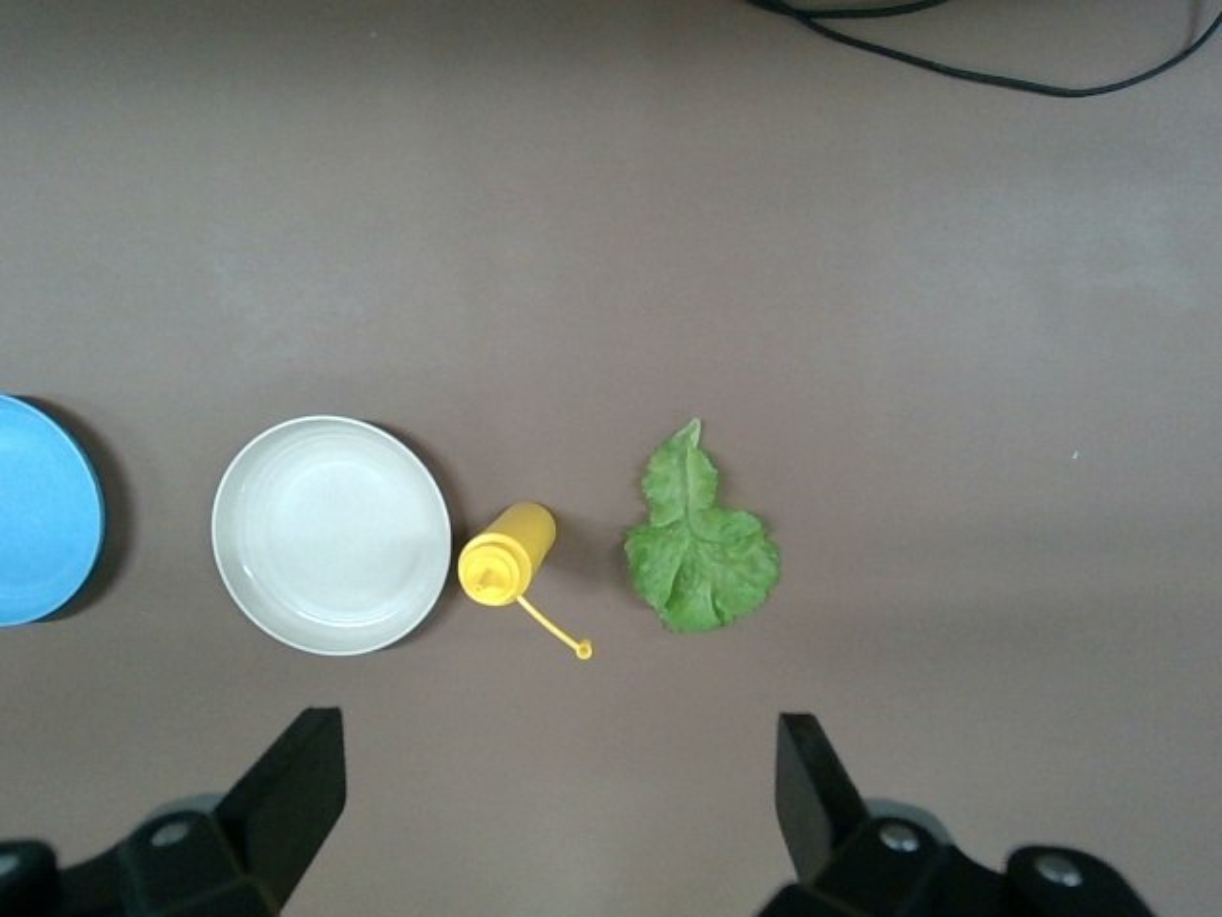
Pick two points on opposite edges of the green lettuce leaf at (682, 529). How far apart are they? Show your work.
True size ≈ 13.7 cm
Opposite edges: (647, 471), (736, 616)
Size in the image = √((736 - 647)² + (616 - 471)²) = 170 px
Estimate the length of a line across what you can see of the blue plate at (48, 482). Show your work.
True size ≈ 15.8 cm
Opposite edges: (51, 421), (51, 612)
Size in the image = 612 - 421 = 191 px
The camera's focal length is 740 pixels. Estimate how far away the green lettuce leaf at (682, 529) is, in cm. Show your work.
Distance = focal length · true size / size in the image = 740 · 13.7 / 170 = 59.6 cm
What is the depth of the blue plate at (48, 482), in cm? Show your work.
Distance = focal length · true size / size in the image = 740 · 15.8 / 191 = 61.2 cm
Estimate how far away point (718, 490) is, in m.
0.60
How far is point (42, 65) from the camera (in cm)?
58.9
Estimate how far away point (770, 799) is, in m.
0.63
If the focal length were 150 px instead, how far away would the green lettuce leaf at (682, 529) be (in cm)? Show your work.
Distance = focal length · true size / size in the image = 150 · 13.7 / 170 = 12.1 cm
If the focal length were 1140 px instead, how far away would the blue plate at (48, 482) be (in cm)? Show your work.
Distance = focal length · true size / size in the image = 1140 · 15.8 / 191 = 94.3 cm
